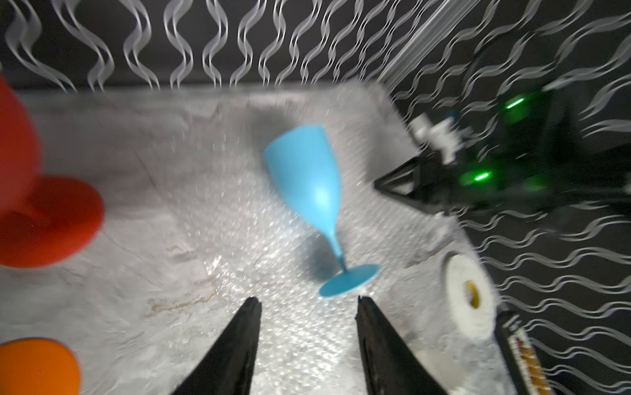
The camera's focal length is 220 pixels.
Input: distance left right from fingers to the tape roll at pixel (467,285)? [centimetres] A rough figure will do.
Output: Roughly 28 centimetres to the right.
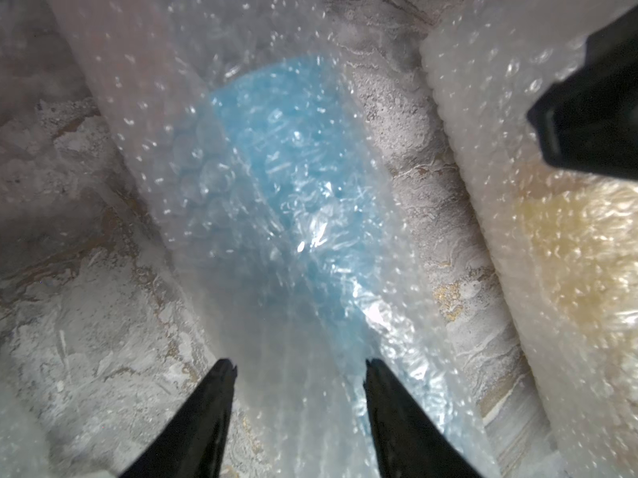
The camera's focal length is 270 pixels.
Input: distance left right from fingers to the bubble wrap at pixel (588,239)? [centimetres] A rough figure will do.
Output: Roughly 14 centimetres to the right.
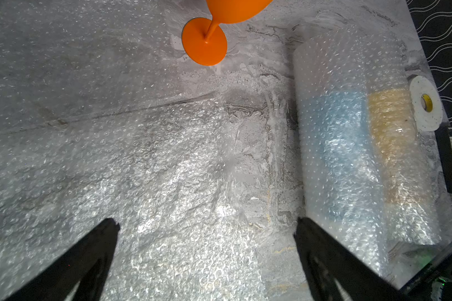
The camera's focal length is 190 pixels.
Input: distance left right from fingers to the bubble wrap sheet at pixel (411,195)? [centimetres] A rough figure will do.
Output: Roughly 31 centimetres to the right.
